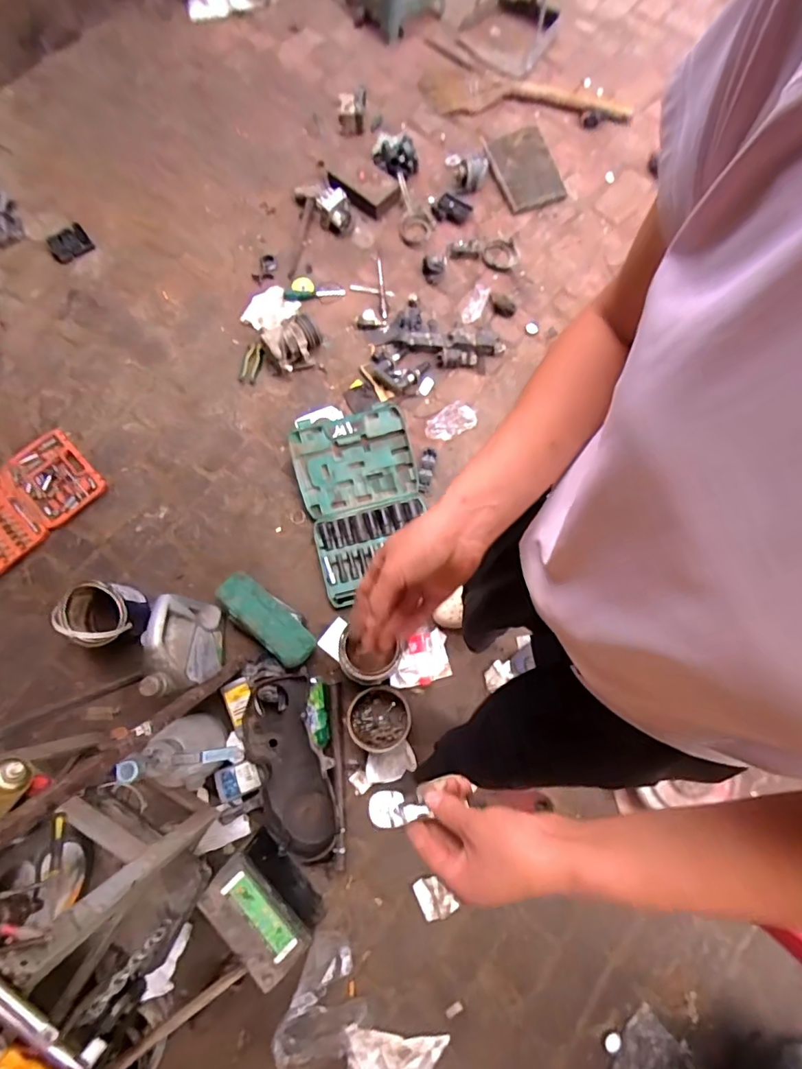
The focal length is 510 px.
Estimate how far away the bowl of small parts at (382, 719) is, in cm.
128.2
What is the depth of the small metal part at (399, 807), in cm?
42.2
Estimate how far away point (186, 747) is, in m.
0.97
